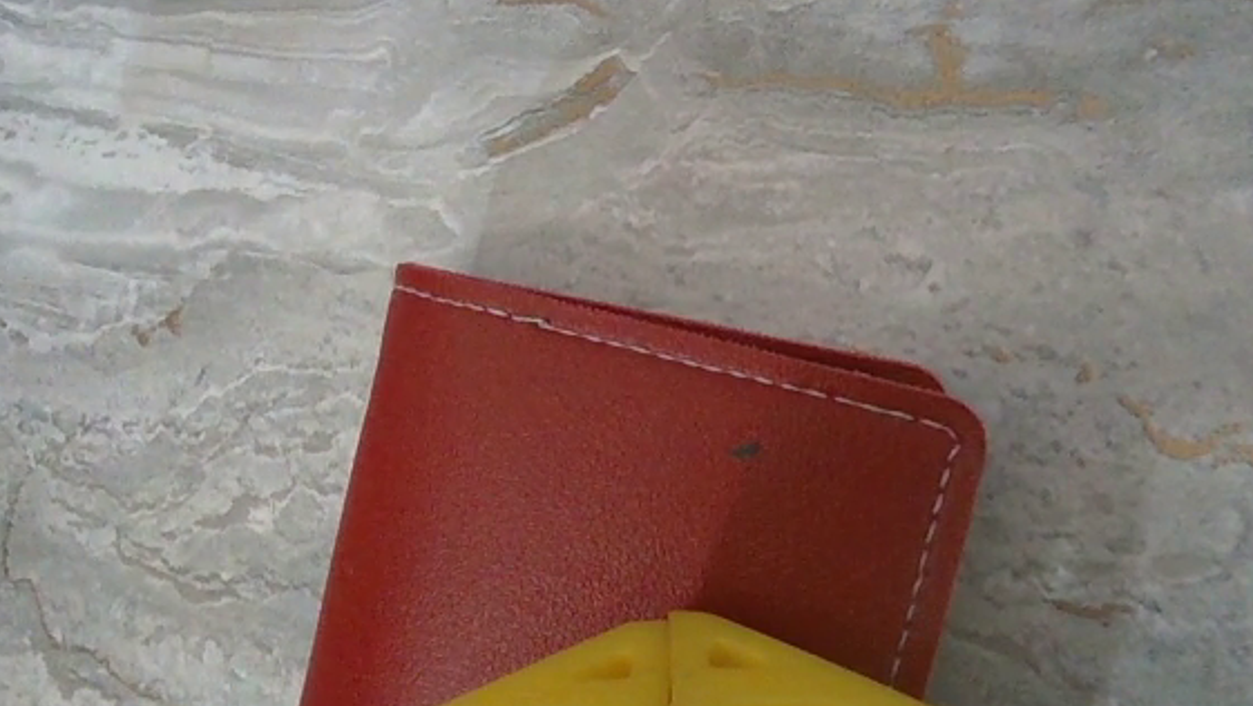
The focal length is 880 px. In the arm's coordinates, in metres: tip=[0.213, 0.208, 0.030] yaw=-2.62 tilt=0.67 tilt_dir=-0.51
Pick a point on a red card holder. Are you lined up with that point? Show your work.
Red card holder: at (590, 468)
Where the gripper would land if it went straight down: (723, 629)
Offset right in the picture ≈ -0.010 m
Offset up in the picture ≈ 0.021 m
Picture right, in the arm's axes = (cos(yaw), sin(yaw)) = (cos(-2.62), sin(-2.62)) = (-0.867, -0.498)
Picture up, in the arm's axes = (-sin(yaw), cos(yaw)) = (0.498, -0.867)
Move = offset right · picture right + offset up · picture up = -0.010 · (-0.867, -0.498) + 0.021 · (0.498, -0.867) = (0.019, -0.013) m
New position = tip + move = (0.213, 0.208) + (0.019, -0.013) = (0.232, 0.195) m
Length of the move = √(0.019² + (-0.013)²) = 0.023 m
Lined up (within 0.02 m)? 0.023 ≥ 0.02, so no
